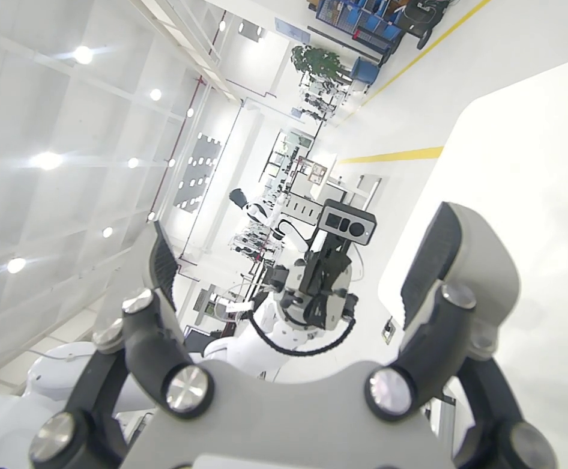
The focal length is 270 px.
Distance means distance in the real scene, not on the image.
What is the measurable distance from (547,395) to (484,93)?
2.082 metres

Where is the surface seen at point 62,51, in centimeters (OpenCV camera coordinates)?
(-345.3, -287.9, 396.8)

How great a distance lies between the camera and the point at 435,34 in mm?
2791

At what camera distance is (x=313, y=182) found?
10.128 ft

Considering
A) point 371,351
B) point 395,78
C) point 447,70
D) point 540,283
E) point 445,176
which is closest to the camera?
point 540,283

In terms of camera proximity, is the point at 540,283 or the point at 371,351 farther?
the point at 371,351

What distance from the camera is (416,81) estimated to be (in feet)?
9.287

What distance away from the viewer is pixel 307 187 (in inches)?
135.29

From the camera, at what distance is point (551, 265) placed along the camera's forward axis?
14.00 inches

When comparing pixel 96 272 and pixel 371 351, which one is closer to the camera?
pixel 371 351

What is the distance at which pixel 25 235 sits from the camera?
186.38 inches

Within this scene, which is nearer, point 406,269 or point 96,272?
point 406,269

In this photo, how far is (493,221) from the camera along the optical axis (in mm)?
467

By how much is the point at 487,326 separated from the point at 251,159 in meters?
7.389

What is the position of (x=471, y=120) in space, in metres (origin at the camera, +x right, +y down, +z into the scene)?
(0.466, -0.285, 0.615)

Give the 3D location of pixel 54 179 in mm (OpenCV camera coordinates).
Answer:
(-4004, -1006, 4750)

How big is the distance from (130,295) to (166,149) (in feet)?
26.415

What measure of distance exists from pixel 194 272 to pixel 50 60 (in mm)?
5249

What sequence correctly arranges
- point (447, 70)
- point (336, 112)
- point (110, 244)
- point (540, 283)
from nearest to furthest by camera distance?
point (540, 283), point (447, 70), point (336, 112), point (110, 244)

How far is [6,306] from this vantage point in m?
5.010

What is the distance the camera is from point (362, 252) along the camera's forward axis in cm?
267.4

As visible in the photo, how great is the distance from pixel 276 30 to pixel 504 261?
19.367 ft

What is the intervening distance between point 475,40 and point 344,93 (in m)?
3.768
